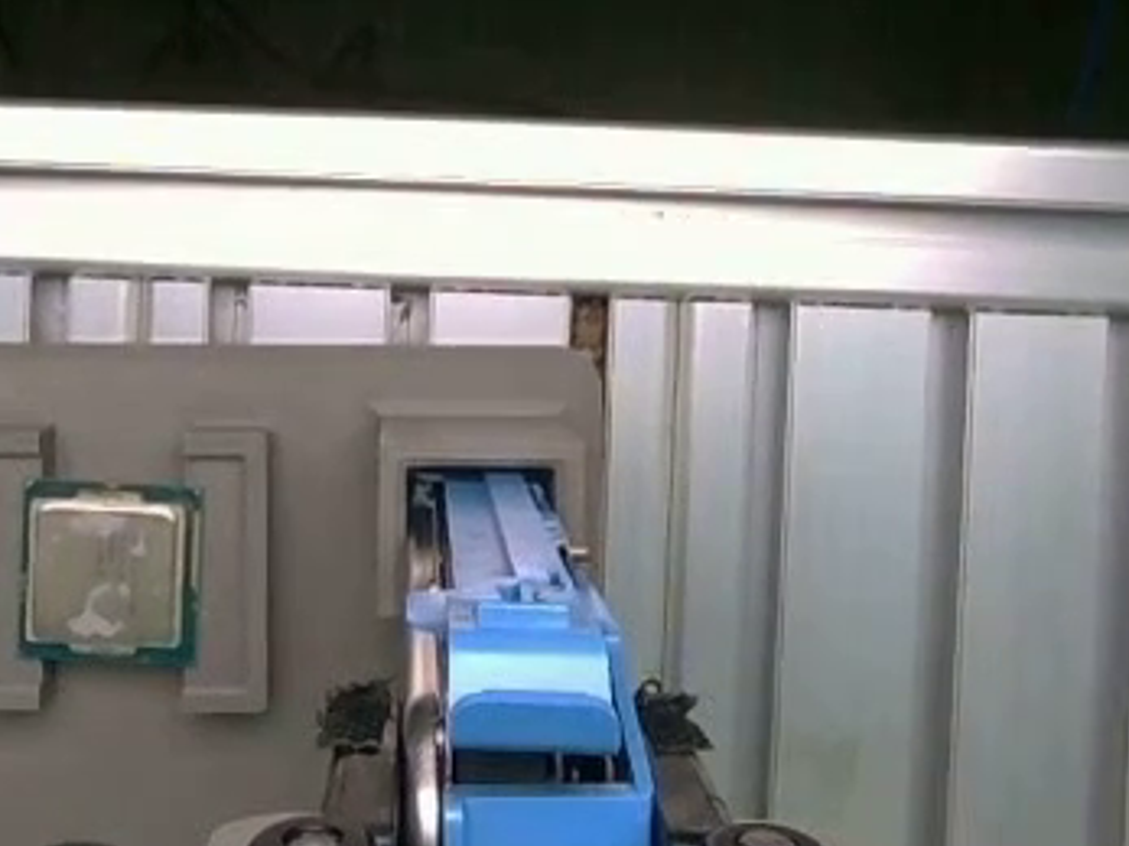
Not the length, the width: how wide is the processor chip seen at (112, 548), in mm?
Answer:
approximately 35mm
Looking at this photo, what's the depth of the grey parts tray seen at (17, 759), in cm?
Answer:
approximately 27.4cm
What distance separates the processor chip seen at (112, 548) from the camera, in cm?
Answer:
approximately 26.3cm
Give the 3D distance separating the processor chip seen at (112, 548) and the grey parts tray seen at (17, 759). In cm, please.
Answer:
approximately 5.4cm
